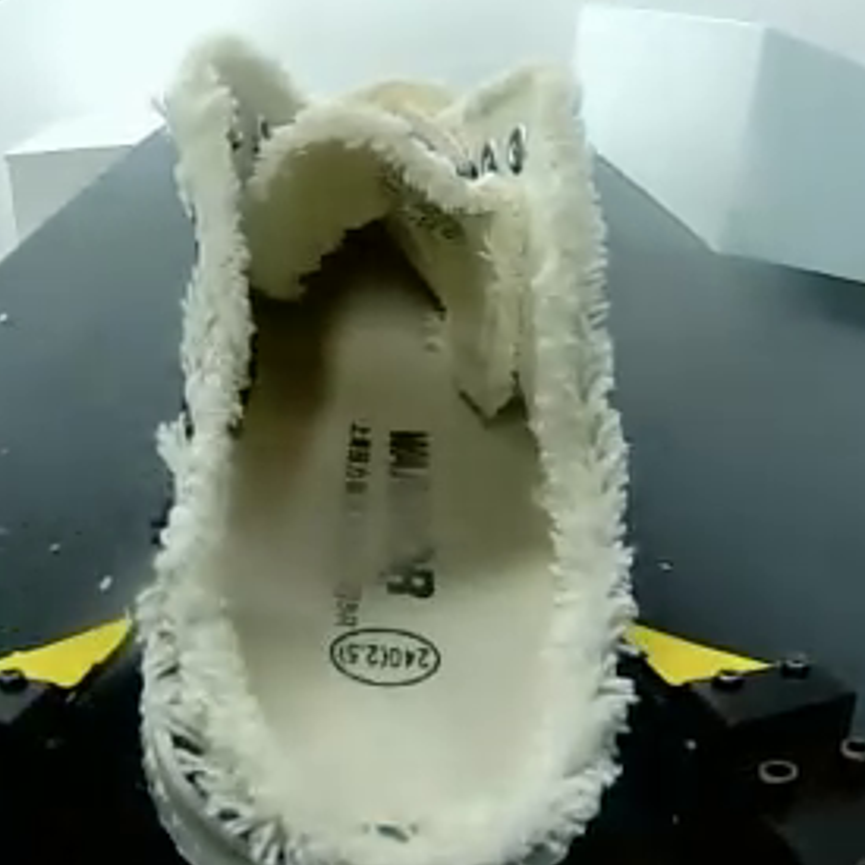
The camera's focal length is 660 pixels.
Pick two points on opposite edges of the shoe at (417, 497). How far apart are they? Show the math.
Physical size ≈ 6.6 cm
Edge pixels: (174, 486), (623, 508)
Apparent size = sqrt((623 - 174)^2 + (508 - 486)^2) = 450 px
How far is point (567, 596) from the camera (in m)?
0.087
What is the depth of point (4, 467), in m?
0.162
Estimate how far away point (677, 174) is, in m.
0.403
